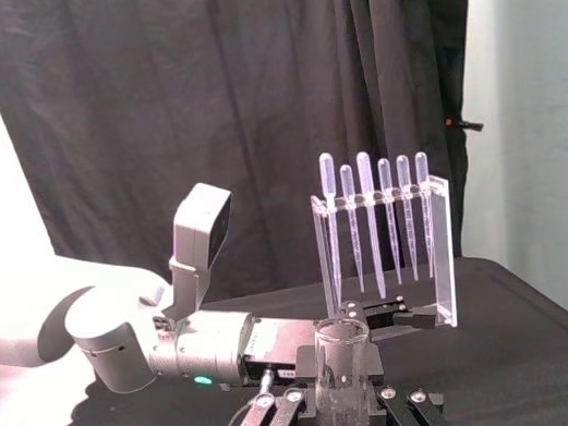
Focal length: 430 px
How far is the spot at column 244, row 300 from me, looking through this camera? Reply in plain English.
Close to 0.738 meters.
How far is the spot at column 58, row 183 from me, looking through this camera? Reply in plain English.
Close to 1.333 meters.
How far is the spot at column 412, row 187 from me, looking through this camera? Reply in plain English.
Close to 0.523 meters.
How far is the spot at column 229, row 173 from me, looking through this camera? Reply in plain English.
Close to 1.226 meters.
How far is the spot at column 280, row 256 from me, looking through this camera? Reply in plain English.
Close to 1.261 meters.
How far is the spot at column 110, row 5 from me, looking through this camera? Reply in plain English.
Close to 1.166 meters.
